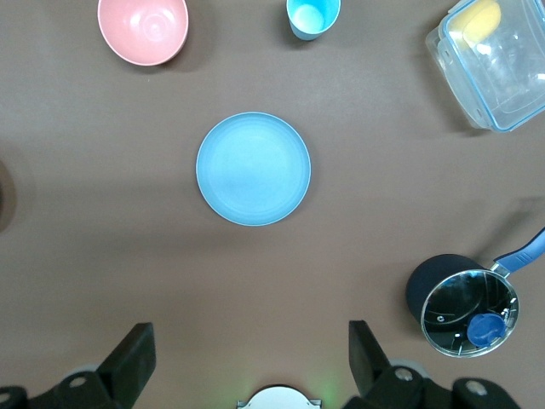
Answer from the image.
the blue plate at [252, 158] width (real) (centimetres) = 20
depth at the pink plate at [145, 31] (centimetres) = 54
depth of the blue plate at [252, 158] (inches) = 23
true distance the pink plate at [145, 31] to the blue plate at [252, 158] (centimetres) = 27
